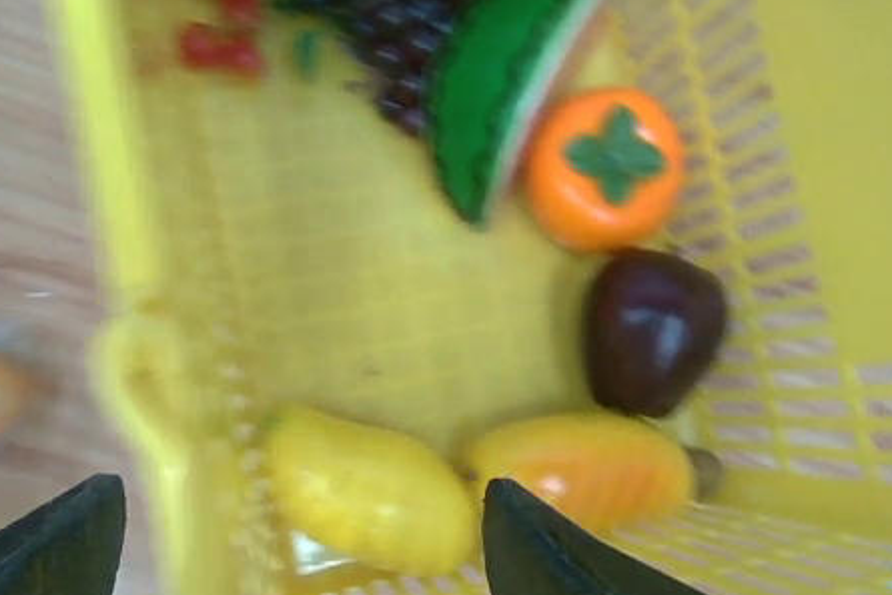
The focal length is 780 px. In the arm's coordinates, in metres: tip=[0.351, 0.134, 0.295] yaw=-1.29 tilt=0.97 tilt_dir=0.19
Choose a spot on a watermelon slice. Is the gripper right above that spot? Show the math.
Watermelon slice: at (526, 35)
Going straight down, the gripper lands at: (257, 482)
Gap right in the image ≈ 0.128 m
Gap up in the image ≈ 0.220 m
Image right, in the arm's axes = (cos(yaw), sin(yaw)) = (cos(-1.29), sin(-1.29)) = (0.277, -0.961)
Image up, in the arm's axes = (-sin(yaw), cos(yaw)) = (0.961, 0.277)
Move = gap right × image right + gap up × image up = 0.128 × (0.277, -0.961) + 0.220 × (0.961, 0.277) = (0.247, -0.062) m
New position = tip + move = (0.351, 0.134) + (0.247, -0.062) = (0.598, 0.072) m
Length of the move = √(0.247² + (-0.062)²) = 0.255 m
Lined up (within 0.02 m)? 0.255 ≥ 0.02, so no
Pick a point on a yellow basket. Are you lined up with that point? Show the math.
Yellow basket: at (285, 251)
Going straight down, the gripper lands at: (257, 482)
Gap right in the image ≈ 0.016 m
Gap up in the image ≈ 0.125 m
Image right, in the arm's axes = (cos(yaw), sin(yaw)) = (cos(-1.29), sin(-1.29)) = (0.277, -0.961)
Image up, in the arm's axes = (-sin(yaw), cos(yaw)) = (0.961, 0.277)
Move = gap right × image right + gap up × image up = 0.016 × (0.277, -0.961) + 0.125 × (0.961, 0.277) = (0.125, 0.019) m
New position = tip + move = (0.351, 0.134) + (0.125, 0.019) = (0.476, 0.153) m
Length of the move = √(0.125² + 0.019²) = 0.126 m
Lined up (within 0.02 m)? 0.126 ≥ 0.02, so no
